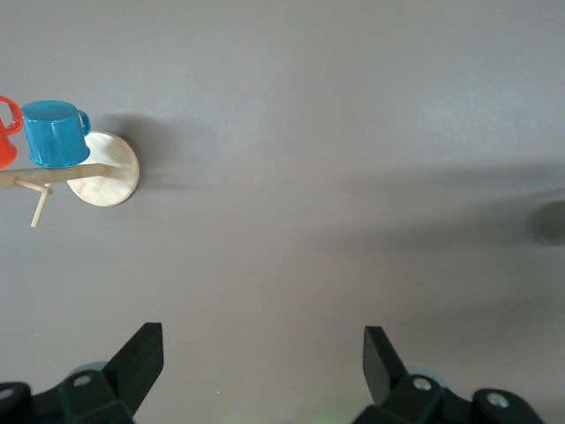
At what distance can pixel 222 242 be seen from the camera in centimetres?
62.4

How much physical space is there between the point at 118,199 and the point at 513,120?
692 mm

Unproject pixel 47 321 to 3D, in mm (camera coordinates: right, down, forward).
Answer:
(-465, 207, 663)

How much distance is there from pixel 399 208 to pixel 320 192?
0.474ft

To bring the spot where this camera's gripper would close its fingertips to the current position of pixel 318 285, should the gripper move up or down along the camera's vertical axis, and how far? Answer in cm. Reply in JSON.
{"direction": "down", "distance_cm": 6.8}

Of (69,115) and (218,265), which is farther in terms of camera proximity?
(218,265)

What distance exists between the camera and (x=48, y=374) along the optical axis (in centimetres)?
68.4

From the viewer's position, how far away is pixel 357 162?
0.59 m

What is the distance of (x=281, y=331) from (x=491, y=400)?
1.926 feet

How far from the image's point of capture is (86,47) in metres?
0.56

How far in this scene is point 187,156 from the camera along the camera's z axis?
23.46 inches

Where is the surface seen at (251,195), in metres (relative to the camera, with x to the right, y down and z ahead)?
(-0.060, -0.036, 0.607)

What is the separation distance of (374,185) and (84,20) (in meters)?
0.56

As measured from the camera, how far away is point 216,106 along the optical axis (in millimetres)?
579

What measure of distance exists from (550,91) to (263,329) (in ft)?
2.12

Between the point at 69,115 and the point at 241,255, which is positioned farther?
the point at 241,255

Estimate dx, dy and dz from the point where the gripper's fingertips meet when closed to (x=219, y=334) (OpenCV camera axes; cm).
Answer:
(-11.7, 16.7, 49.6)

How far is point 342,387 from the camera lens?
2.221 ft

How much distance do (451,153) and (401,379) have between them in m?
0.56

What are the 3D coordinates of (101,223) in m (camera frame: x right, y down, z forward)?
(-0.337, 0.013, 0.623)

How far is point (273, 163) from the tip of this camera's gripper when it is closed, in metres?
0.46

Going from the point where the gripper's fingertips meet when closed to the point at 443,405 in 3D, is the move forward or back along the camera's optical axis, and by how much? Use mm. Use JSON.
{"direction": "back", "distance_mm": 64}

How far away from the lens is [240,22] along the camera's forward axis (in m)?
0.55

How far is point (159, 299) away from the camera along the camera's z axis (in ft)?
2.13

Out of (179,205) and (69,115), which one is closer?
(69,115)
